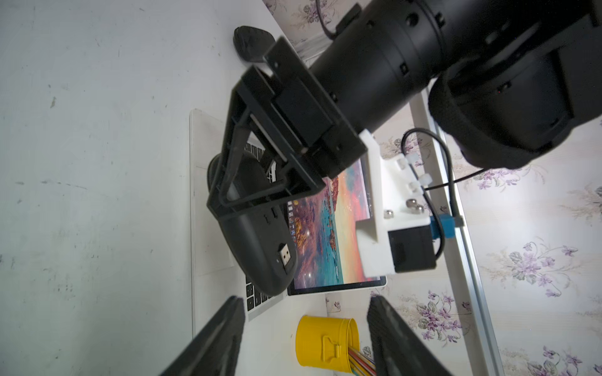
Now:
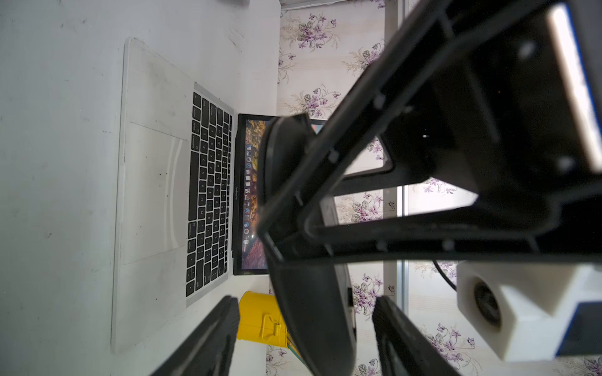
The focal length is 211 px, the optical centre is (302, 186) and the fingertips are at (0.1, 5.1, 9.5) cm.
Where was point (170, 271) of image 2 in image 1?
[232, 285]
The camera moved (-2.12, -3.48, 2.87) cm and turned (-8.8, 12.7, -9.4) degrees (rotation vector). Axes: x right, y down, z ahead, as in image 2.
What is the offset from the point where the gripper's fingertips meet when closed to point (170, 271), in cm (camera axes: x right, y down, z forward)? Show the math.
Match in image 1: (232, 285)
Lens distortion: small
Corrected for the turn = (232, 285) rotated by (8.8, -12.7, 9.4) degrees = (167, 239)
Disparity in y = 239 − 271 = -32 px
Pixels from centre = 239 − 186 = 53 px
Depth = (focal length × move down − pixels from centre × move ahead) ÷ disparity = (211 × (-3.48) − 53 × 2.87) ÷ (-32) = (-734.28 − 152.11) ÷ (-32) = -886.39 ÷ (-32) = 27.7 cm
Right of the camera ≈ -17.4 cm
Down from the camera ≈ 10.3 cm
Offset = (right, down, depth) − fingertips = (-17.4, 10.3, 27.7) − (0.1, 5.1, 9.5) = (-17.5, 5.2, 18.2) cm
Is that point where the fingertips would close? no
